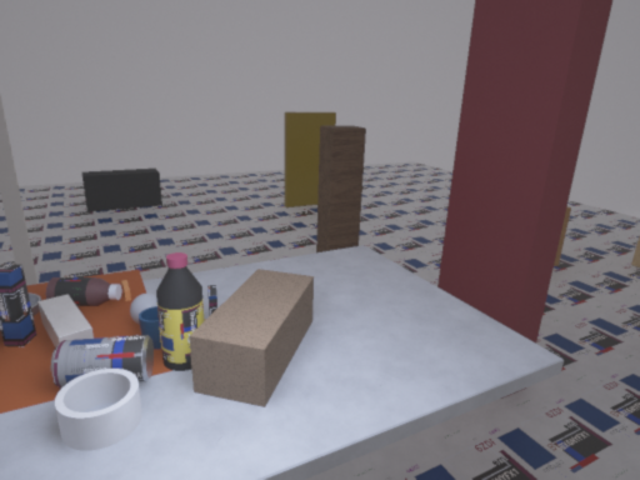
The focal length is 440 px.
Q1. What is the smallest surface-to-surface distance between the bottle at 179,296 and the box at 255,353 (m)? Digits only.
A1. 0.02

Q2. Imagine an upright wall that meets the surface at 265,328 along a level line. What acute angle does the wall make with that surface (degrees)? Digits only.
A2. 90

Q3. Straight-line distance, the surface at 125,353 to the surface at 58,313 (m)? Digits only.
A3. 0.21

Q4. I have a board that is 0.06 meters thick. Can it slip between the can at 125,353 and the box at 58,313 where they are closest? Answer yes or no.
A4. no

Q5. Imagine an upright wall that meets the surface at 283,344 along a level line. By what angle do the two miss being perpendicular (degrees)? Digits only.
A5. 90

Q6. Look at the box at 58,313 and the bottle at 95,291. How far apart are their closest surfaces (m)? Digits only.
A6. 0.02

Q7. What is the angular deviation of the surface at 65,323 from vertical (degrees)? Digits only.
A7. 90

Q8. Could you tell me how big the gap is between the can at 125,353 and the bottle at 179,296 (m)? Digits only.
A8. 0.01

